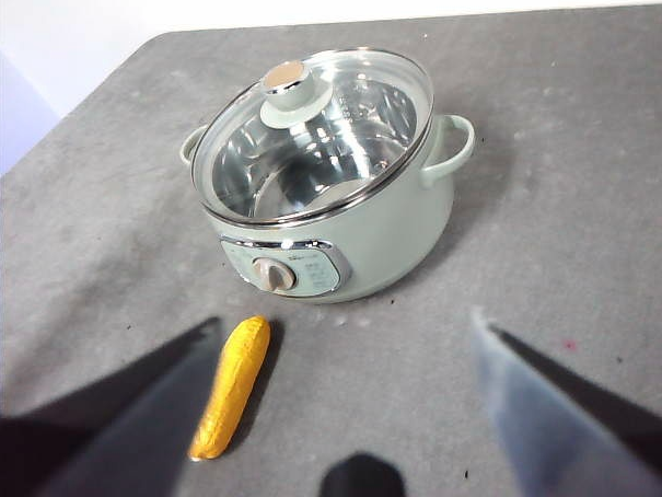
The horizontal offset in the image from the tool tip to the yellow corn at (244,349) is 10.2 cm left.
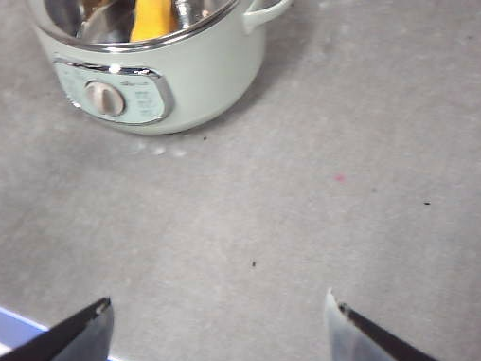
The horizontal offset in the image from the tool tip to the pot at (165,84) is 5.8 cm left.
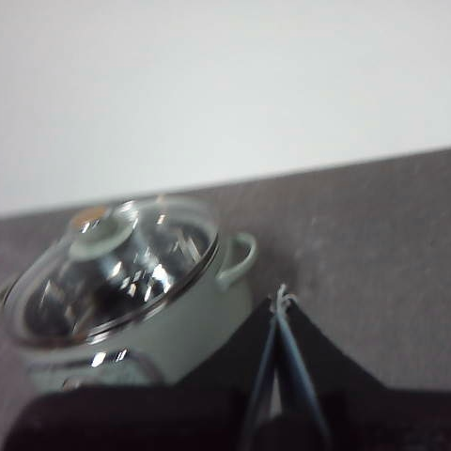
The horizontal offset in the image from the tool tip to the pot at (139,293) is 17.2 cm left.
